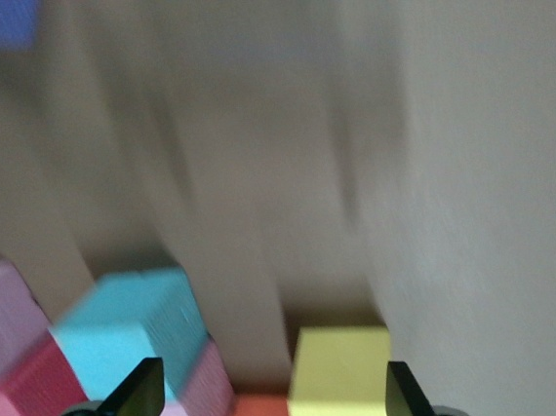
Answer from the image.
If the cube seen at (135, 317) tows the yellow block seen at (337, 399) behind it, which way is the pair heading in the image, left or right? left
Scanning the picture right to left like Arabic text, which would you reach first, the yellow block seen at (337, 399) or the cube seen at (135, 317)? the yellow block
